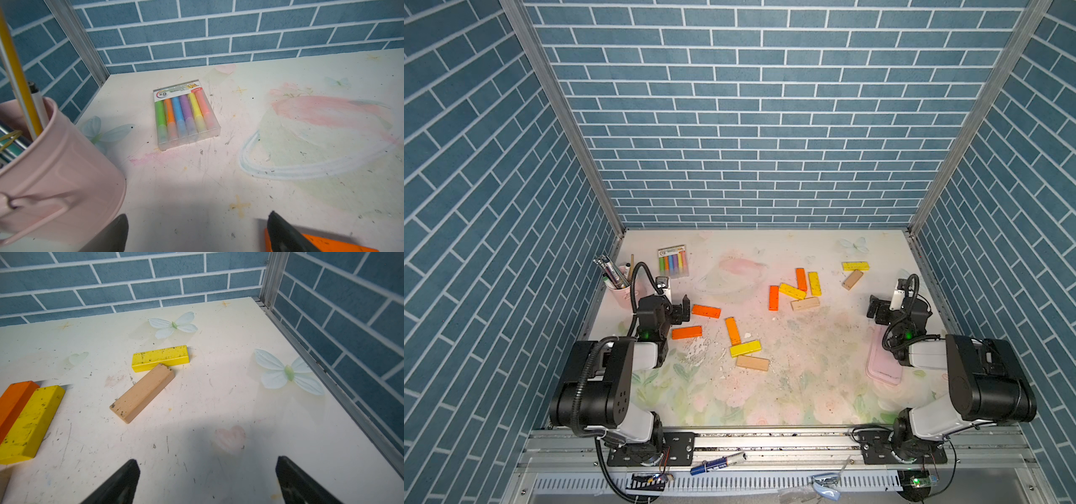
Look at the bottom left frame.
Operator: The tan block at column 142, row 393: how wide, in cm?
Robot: 3.3 cm
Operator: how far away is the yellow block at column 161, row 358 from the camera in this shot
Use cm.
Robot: 23.5 cm
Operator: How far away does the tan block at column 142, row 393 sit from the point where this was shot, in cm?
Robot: 19.4 cm
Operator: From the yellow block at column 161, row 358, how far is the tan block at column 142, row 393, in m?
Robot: 0.066 m
